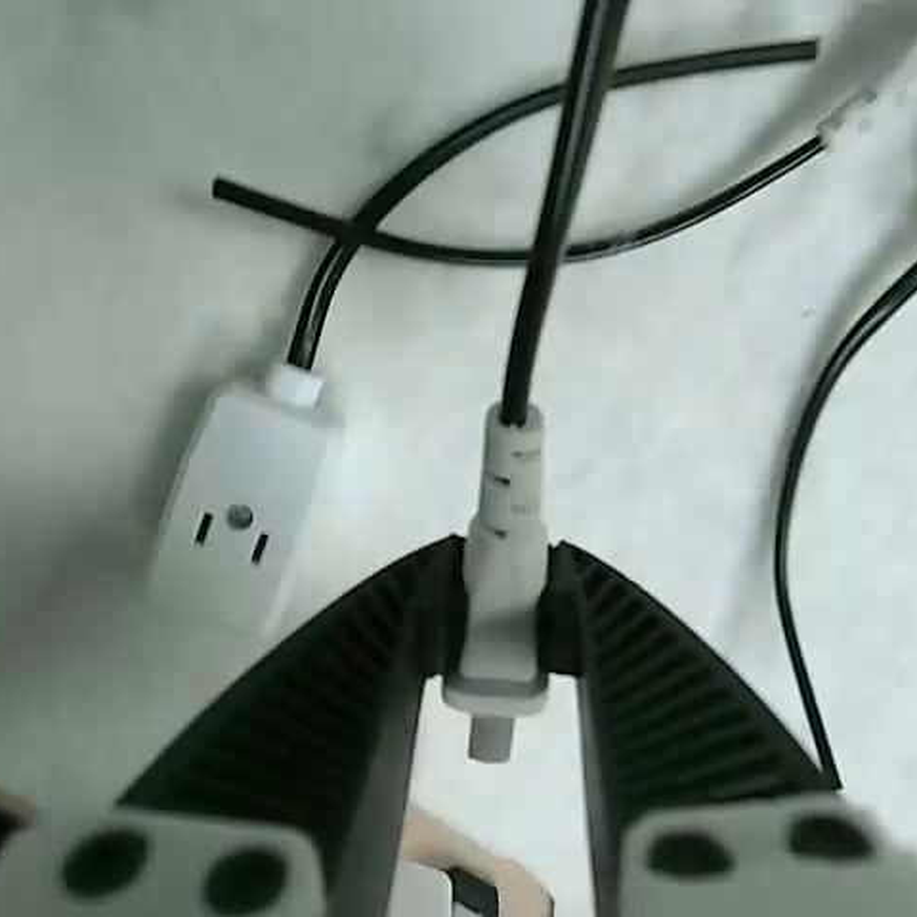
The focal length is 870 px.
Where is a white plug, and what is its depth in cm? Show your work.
Location: (251, 469)
Edges: (210, 617), (276, 365)
Apparent span = √((276 − 210)² + (617 − 365)²) = 260 px
Actual span ≈ 5.4 cm
Distance from the camera = focal length × actual span / apparent span = 870 × 5.4 / 260 = 18.1 cm
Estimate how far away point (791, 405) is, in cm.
19.8
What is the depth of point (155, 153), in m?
0.178
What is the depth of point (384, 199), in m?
0.179
